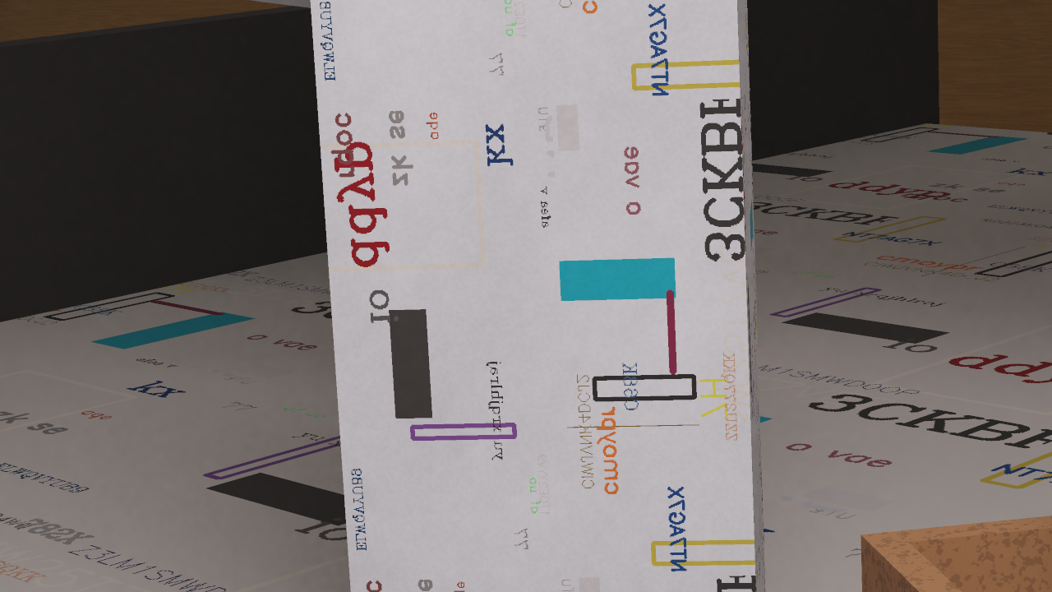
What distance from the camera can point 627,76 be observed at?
40.8 centimetres

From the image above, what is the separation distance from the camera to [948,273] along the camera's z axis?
3.087 feet

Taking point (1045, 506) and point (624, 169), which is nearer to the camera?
point (624, 169)

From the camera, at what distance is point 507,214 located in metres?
0.415

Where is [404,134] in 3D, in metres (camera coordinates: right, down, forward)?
(-0.021, -0.028, 0.414)

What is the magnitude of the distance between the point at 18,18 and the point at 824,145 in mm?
3546

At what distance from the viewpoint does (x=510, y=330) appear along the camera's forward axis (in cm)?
41.9

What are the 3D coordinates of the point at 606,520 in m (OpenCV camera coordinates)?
(0.014, 0.040, 0.425)

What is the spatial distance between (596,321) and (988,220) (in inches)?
25.91

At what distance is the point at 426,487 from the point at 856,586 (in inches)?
7.37

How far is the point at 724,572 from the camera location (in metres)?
0.424

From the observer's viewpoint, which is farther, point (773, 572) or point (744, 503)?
point (773, 572)

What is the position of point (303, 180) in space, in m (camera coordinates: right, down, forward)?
(-0.096, -0.050, 1.039)

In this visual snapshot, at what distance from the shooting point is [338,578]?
23.96 inches

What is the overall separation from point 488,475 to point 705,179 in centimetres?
6.6

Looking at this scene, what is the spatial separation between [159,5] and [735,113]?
4.170m

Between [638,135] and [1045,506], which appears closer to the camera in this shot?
[638,135]

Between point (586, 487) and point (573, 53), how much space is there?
0.251 feet

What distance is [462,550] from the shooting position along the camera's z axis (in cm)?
42.9

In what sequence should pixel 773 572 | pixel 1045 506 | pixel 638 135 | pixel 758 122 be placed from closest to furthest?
pixel 638 135
pixel 773 572
pixel 1045 506
pixel 758 122

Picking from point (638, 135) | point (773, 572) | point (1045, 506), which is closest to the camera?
point (638, 135)

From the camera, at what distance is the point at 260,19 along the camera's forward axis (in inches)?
39.87

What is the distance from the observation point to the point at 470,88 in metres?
0.411
